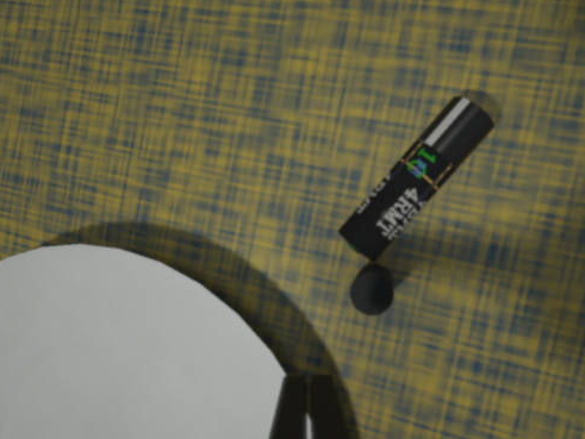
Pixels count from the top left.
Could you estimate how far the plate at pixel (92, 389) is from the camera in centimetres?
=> About 18.9 centimetres
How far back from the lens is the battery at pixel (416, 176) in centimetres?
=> About 14.1 centimetres
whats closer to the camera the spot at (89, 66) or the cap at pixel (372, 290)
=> The cap at pixel (372, 290)
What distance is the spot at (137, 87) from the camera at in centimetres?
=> About 18.8 centimetres
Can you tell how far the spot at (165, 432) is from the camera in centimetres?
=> About 18.0 centimetres
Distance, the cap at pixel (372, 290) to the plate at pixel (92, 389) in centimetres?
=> About 14.3 centimetres
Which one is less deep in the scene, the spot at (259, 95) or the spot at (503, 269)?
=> The spot at (503, 269)
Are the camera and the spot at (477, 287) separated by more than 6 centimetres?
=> Yes
